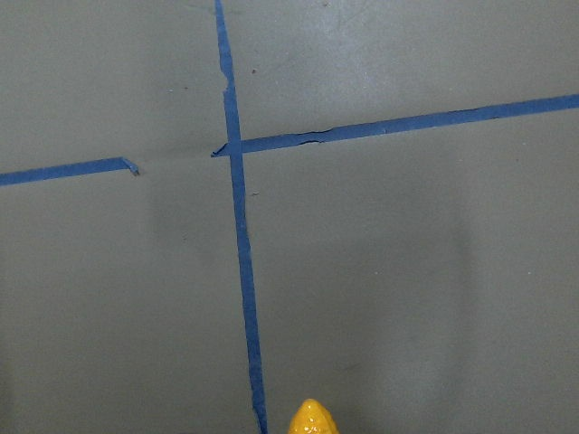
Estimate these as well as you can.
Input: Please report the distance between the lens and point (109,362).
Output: 32.1 cm
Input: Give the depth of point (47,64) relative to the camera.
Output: 34.2 cm
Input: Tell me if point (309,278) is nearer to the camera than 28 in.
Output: Yep
